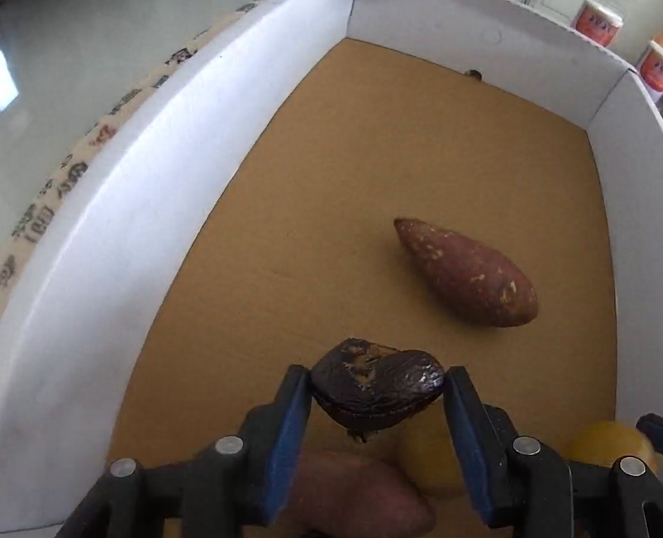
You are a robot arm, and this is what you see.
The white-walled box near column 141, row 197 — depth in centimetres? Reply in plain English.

Its depth is about 13.9 centimeters.

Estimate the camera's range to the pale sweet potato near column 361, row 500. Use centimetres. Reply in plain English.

About 12.3 centimeters.

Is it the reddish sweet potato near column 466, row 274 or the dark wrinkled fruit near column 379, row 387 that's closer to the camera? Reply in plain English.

That would be the dark wrinkled fruit.

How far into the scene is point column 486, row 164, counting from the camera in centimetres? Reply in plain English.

Its depth is about 26.4 centimeters.

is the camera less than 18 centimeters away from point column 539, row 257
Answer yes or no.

No.

